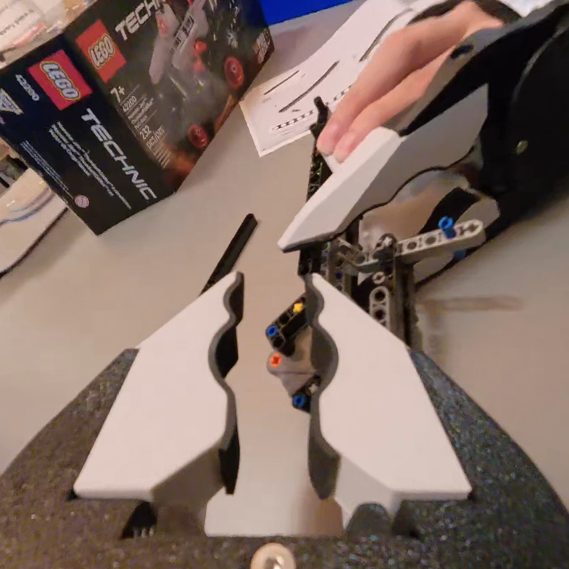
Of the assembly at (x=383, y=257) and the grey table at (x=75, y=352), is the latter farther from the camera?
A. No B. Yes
B
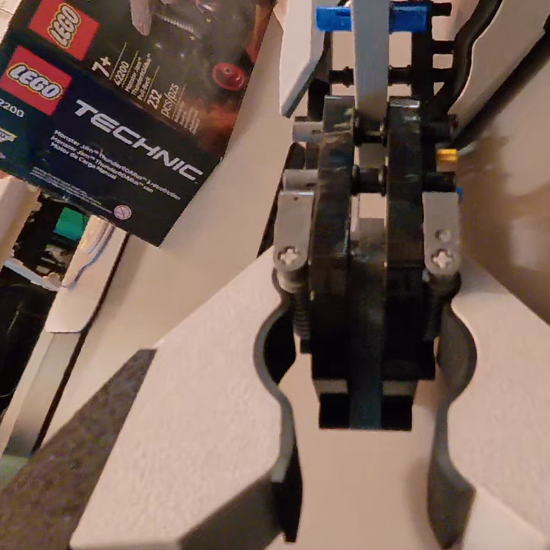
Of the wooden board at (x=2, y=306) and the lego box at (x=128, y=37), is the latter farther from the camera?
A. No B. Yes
A
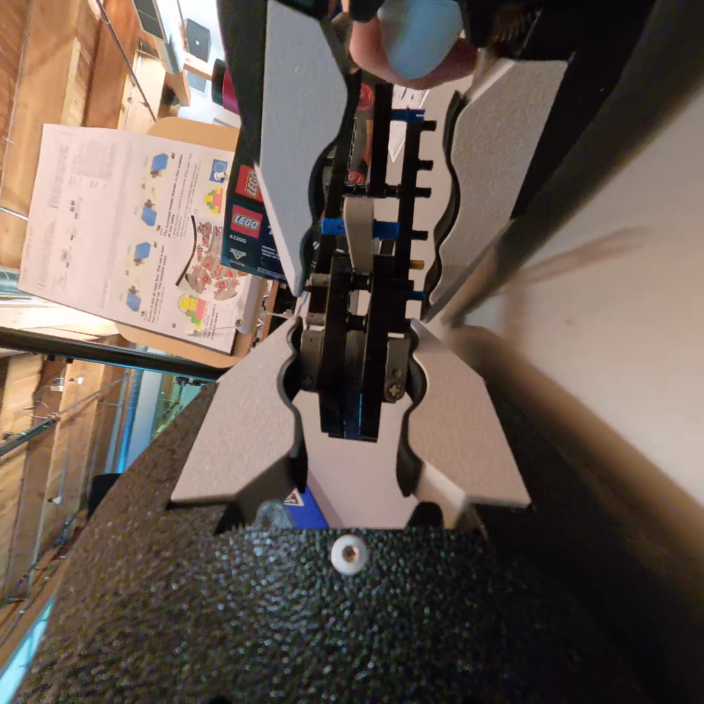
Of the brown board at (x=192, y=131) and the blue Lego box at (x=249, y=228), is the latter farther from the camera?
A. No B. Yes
A
